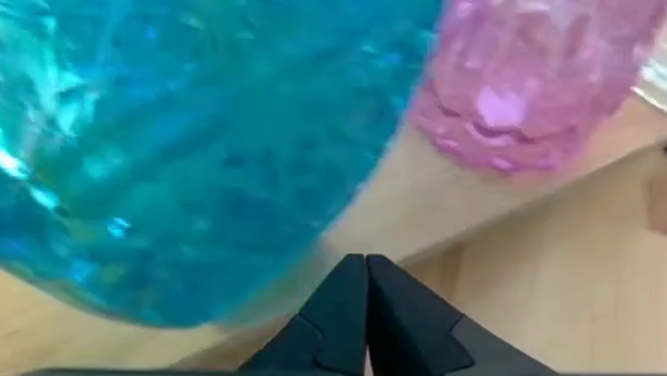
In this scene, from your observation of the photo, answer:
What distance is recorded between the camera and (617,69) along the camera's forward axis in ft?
0.418

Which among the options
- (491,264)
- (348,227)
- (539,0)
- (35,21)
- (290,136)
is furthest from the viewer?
(491,264)

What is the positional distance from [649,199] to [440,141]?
11.3 cm

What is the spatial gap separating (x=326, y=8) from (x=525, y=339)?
147 mm

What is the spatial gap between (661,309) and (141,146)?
0.192 metres

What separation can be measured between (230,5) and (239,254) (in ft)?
0.150

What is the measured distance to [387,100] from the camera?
8.4 cm

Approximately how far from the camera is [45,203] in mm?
70

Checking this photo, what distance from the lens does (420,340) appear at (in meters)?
0.067

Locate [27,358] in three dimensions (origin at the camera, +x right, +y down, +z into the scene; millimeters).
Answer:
(-78, 44, 121)

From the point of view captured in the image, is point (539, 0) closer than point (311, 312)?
No

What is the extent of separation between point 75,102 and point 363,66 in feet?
0.141

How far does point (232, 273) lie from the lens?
9.6 cm

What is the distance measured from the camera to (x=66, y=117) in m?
0.066

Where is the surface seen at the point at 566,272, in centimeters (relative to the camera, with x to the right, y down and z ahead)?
(8.9, 3.2, 18.6)

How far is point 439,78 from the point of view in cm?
14.4

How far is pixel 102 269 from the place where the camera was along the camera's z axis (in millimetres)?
79

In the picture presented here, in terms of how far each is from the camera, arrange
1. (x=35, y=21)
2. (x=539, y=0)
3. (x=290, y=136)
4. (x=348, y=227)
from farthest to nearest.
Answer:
(x=348, y=227)
(x=539, y=0)
(x=290, y=136)
(x=35, y=21)

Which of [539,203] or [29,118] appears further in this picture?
[539,203]

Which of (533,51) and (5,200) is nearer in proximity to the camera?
(5,200)

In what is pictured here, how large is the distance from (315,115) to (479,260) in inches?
5.04

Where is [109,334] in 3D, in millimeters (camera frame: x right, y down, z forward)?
(-59, 39, 125)

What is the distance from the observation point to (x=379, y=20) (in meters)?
0.074
